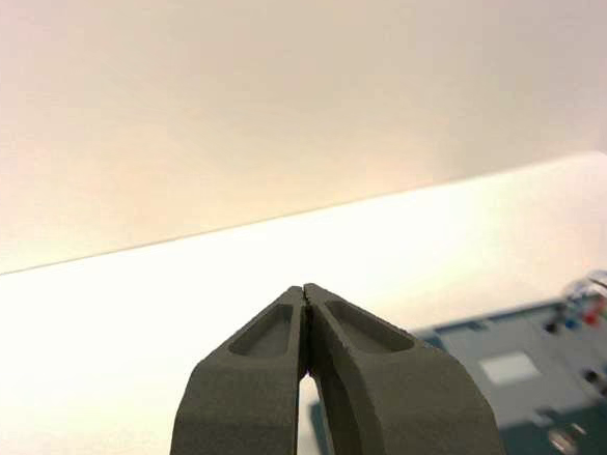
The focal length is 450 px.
What's the z-distance of the box seen at (561, 391) from the camera? Roughly is fine. Spell it out.
Forty-two centimetres
What distance separates the spot at (190, 180) from the camera? Roughly is fine. Spell it out.
Sixty centimetres
From the camera, how far is the spot at (12, 70)? Roughly is fine. Spell it out.
Forty-five centimetres
Report the depth value at the spot at (570, 224). Roughly is fine. Spell it out.
Sixty-nine centimetres
Which is nearer in depth, the spot at (10, 66) or the spot at (527, 226)?
The spot at (10, 66)
Which is at a greater distance from the camera, the spot at (587, 345) or the spot at (347, 27)?
The spot at (347, 27)
What's the spatial distance between the spot at (527, 226) and the box seen at (561, 391)? Roughly is fine. Spell it out.
Thirty-one centimetres
how far apart the spot at (570, 224) and the spot at (12, 70)
Roughly is fine. Spell it out.
Seventy-five centimetres
